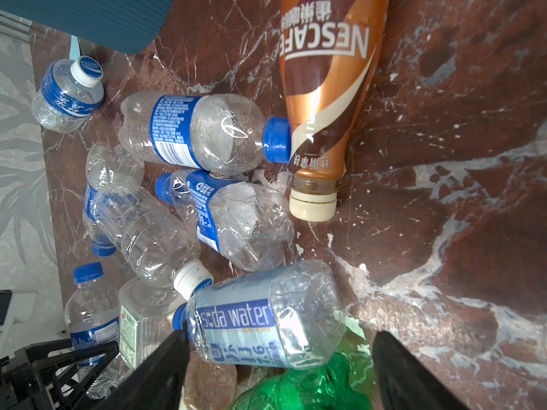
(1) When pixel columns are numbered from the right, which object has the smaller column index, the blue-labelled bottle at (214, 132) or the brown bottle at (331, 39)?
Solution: The brown bottle
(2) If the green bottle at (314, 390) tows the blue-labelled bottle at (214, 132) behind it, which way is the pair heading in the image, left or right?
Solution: Right
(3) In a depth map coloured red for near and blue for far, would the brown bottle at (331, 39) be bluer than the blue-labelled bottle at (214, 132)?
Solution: No
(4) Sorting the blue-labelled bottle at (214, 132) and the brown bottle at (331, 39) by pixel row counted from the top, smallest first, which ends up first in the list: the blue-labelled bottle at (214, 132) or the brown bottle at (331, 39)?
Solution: The brown bottle
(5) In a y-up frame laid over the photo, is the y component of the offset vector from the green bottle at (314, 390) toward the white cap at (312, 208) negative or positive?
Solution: Positive
